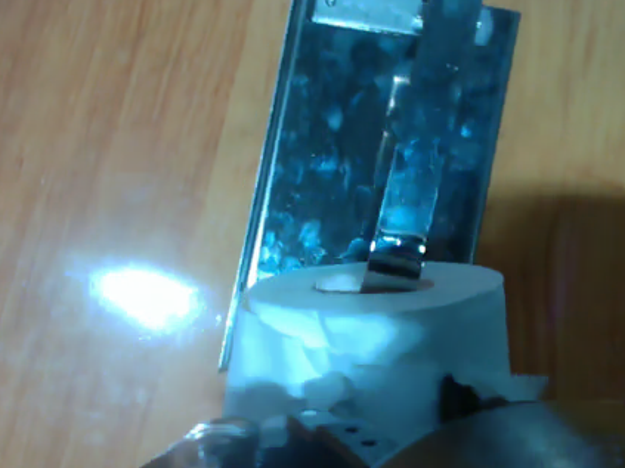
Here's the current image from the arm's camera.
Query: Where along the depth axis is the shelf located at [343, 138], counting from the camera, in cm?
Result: 30.0 cm
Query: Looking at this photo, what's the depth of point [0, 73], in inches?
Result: 11.6 in
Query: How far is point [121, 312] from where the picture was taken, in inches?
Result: 11.5 in
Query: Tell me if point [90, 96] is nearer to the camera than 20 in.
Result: Yes
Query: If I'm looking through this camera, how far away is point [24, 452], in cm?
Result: 28.3 cm
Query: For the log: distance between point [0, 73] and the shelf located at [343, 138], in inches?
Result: 6.1 in
